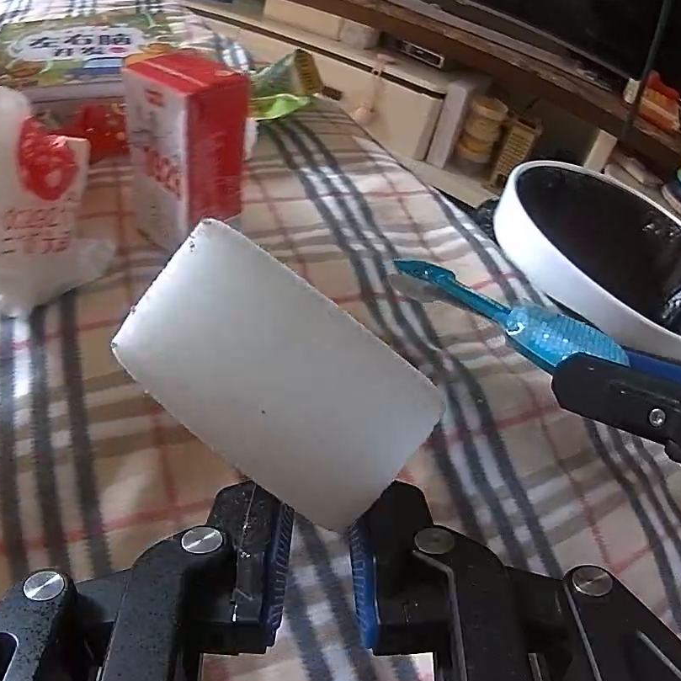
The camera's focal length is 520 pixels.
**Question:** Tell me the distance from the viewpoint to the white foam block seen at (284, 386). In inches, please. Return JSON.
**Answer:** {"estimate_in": 3.0}

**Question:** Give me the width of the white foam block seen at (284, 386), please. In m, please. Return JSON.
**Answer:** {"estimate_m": 0.028}

